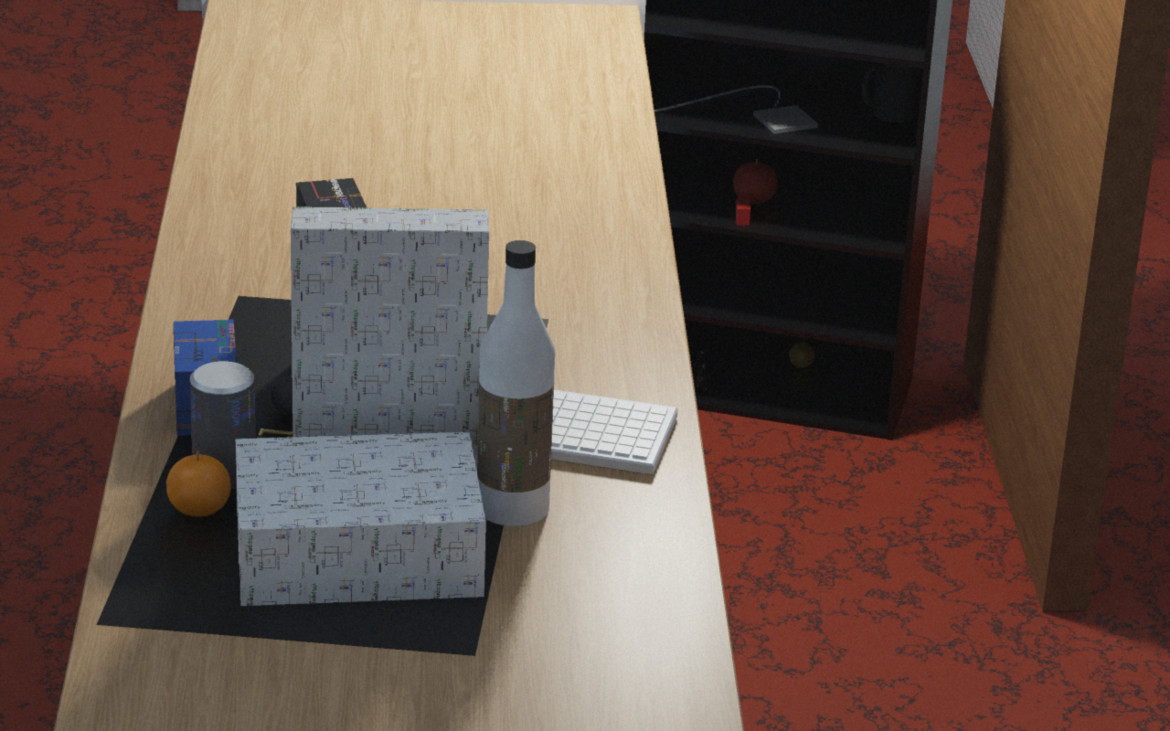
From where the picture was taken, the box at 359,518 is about 9.1 ft away.
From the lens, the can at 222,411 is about 9.6 ft away.
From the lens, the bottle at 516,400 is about 9.4 ft away.
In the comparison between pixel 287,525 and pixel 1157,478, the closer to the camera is pixel 287,525.
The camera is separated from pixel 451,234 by 9.4 ft.
